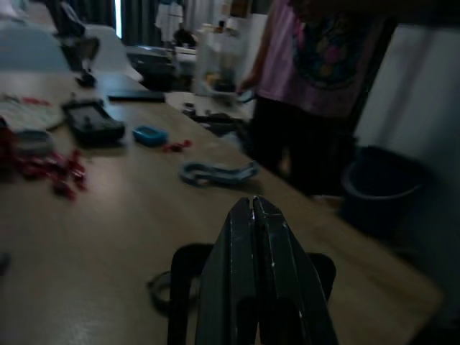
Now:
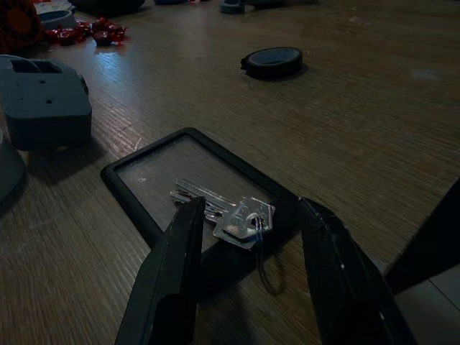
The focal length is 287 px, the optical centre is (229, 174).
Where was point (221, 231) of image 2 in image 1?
out of view
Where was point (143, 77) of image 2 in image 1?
[64, 266]
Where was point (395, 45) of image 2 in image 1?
hidden
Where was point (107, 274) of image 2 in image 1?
out of view
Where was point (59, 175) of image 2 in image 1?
out of view
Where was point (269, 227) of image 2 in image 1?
out of view
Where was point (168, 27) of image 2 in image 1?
[125, 184]
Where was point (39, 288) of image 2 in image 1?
out of view
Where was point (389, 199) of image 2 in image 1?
out of view
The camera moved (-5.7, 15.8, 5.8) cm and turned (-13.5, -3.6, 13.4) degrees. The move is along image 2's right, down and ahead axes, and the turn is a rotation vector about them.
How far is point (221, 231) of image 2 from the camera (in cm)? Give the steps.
Same point in image 1: out of view, so can't triangulate
Estimated depth: about 13.1 cm
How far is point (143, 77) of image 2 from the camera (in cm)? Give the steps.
Same point in image 1: (64, 266)
Lens distortion: small
Corrected for the turn = (64, 266) rotated by (13.5, 3.6, -13.4) degrees = (111, 224)
Shift in y = 224 - 77 = 147 px
Pixels from centre = 224 - 174 = 50 px
Depth = (focal length * move down - pixels from centre * move ahead) / shift = (287 * 15.8 - 50 * 5.8) / 147 = (4534.6 - 290) / 147 = 4244.6 / 147 = 28.9 cm
